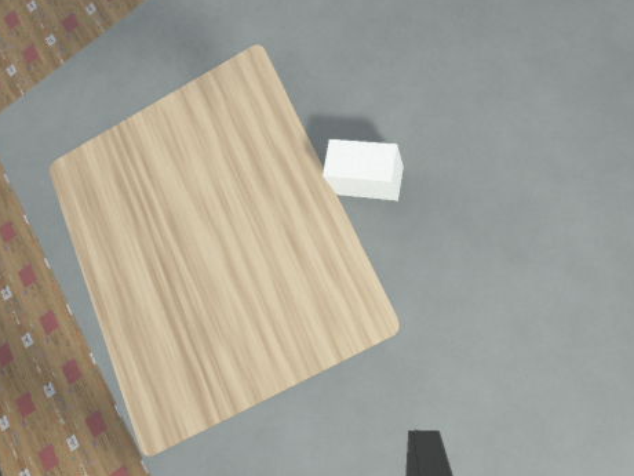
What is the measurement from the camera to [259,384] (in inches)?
14.31

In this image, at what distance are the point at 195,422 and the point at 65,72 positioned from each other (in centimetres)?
35.8

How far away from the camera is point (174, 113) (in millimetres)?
444

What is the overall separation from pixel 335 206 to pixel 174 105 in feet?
0.597

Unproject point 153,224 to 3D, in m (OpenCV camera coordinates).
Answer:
(-0.140, -0.011, 0.423)

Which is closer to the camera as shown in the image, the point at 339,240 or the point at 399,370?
the point at 399,370

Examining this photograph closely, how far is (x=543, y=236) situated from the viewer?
0.331 meters

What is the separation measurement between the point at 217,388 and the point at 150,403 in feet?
0.191

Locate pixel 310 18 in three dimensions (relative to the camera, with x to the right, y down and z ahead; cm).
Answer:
(-0.4, -19.1, 42.9)

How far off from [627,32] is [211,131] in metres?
0.343

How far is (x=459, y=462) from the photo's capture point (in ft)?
1.022

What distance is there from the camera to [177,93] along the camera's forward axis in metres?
0.448

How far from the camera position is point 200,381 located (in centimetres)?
37.8

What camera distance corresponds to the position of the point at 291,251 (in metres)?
0.382

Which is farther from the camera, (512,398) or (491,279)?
(491,279)

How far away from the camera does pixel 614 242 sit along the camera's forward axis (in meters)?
0.316
